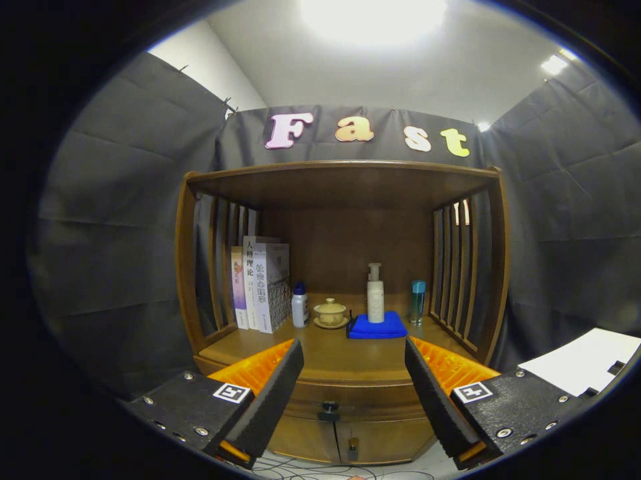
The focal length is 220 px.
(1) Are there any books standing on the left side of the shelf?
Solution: Yes, there are
(2) Quick one: depth of the spot at pixel <359, 151> (cm)?
Solution: approx. 111.8 cm
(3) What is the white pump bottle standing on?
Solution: A folded blue cloth
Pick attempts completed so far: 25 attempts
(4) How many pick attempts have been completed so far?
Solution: 25 attempts have been completed so far.
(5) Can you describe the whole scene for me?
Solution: A wooden cabinet with an open shelf stands in front of dark fabric walls, holding books, bottles, a lidded bowl and a folded cloth. Colorful letters hang on the fabric above it. Two dark gripper fingers with orange parts reach in from the bottom of the view.
(6) In this photo, does the spot at pixel <383, 371> lie less than 10 cm from the point the shot was taken from?
Solution: no
(7) How distant is the square black-and-white marker at <232, 393> from the point at <354, 393> (cm)?
Solution: approx. 29.1 cm
